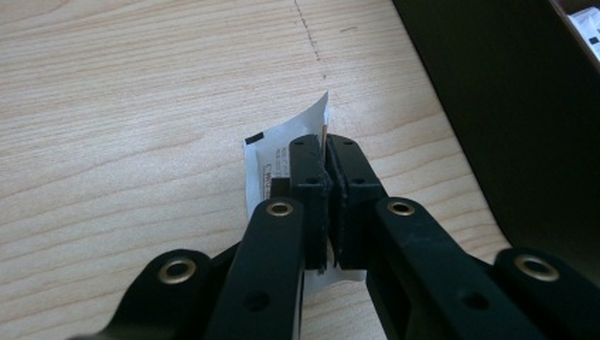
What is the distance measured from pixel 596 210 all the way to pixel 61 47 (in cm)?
22.1

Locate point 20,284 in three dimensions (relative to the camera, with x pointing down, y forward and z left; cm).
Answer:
(4.0, 10.7, 9.8)

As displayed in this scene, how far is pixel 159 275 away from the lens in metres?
0.059

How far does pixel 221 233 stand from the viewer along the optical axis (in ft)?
0.398

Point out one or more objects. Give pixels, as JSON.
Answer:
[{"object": "white sachet", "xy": [283, 145]}]

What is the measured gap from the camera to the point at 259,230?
0.227ft

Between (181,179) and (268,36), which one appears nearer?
(181,179)

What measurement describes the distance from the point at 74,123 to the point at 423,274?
14.6cm

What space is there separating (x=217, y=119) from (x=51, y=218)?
0.074m

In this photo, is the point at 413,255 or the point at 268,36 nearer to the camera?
the point at 413,255

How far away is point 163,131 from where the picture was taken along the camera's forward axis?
134 mm

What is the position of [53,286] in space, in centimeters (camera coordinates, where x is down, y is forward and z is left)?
(4.1, 10.8, 8.8)

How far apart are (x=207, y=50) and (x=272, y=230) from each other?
117 millimetres

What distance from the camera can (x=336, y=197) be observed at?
0.088 m

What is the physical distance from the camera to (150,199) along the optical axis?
12.3 centimetres

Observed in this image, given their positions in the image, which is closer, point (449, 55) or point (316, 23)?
point (449, 55)

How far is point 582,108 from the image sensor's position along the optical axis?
92mm

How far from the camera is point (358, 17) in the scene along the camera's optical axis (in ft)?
0.558
